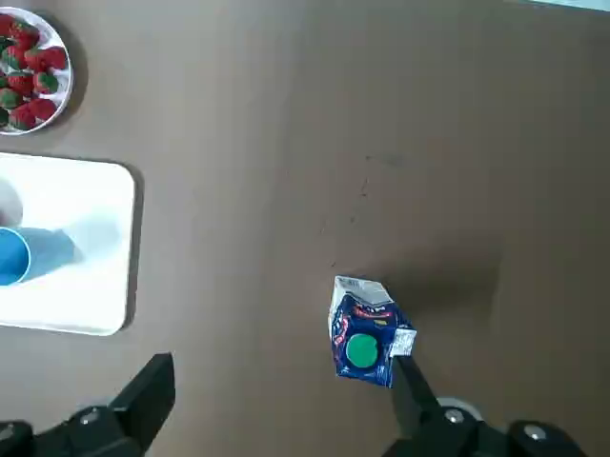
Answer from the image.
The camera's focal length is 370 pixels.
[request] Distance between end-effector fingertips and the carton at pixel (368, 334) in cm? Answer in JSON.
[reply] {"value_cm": 24.3}
